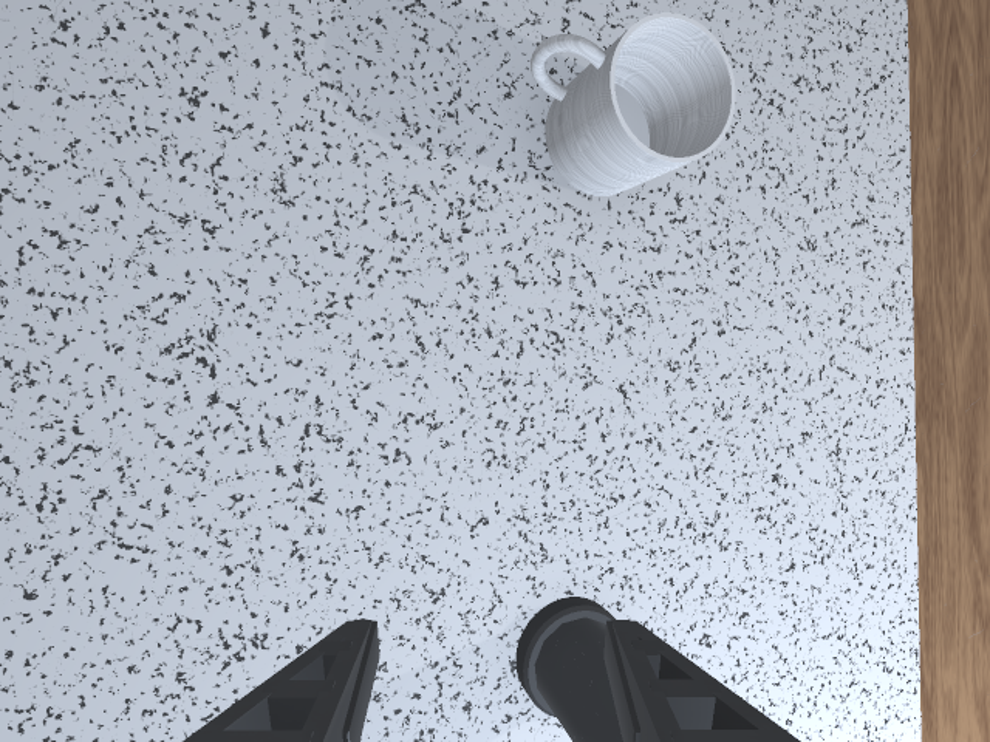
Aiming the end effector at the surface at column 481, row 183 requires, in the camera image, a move up.
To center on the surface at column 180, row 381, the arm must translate left.
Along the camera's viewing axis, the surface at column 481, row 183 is 46.0 cm out.
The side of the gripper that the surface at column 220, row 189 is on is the left.
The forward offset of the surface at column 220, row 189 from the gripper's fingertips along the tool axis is 32.8 cm.
